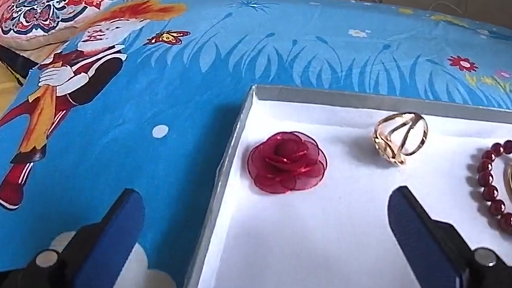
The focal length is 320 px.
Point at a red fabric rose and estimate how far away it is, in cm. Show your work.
Pixel: (288, 160)
Edge pixels: (281, 132), (291, 190)
Size in the image = sqrt((291 - 281)^2 + (190 - 132)^2) = 59 px
Real size: about 3.6 cm
Distance = focal length * real size / size in the image = 320 * 3.6 / 59 = 19.5 cm
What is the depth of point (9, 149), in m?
0.210
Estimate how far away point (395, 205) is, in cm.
10.3
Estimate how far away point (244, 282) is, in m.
0.146
